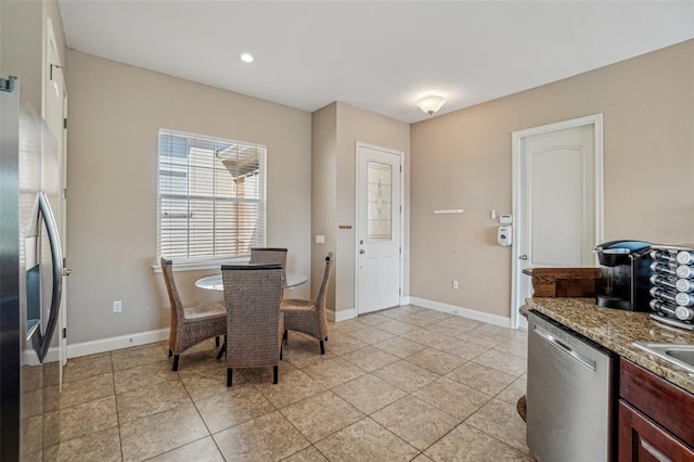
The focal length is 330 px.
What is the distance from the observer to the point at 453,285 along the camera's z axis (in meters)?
4.68

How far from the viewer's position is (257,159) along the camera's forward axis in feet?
14.0

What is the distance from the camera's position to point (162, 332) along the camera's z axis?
11.7 feet

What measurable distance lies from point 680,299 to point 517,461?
1163 millimetres

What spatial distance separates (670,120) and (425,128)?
2755 mm

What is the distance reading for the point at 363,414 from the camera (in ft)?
7.34

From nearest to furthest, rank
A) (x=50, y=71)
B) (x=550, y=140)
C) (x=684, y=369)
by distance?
1. (x=684, y=369)
2. (x=50, y=71)
3. (x=550, y=140)

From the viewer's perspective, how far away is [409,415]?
2.23 m

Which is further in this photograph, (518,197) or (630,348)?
(518,197)

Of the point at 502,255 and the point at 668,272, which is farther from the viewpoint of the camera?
the point at 502,255

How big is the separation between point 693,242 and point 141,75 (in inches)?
212

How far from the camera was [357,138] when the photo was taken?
4.55 metres

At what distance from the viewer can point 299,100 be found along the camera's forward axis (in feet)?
14.1

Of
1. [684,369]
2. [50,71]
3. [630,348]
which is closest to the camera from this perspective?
[684,369]

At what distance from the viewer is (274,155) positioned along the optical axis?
4.39m

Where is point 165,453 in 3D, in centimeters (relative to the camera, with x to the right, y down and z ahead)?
(-101, 125, 184)

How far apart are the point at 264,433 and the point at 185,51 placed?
328 cm

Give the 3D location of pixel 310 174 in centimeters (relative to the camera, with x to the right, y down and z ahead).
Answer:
(-52, -82, 475)

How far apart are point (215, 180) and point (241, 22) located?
1815 millimetres

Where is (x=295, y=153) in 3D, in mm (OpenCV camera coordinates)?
(-719, -1082, 4598)

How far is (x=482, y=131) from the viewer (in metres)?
4.36

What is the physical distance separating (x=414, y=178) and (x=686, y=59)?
3062mm

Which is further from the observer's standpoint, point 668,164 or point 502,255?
point 502,255
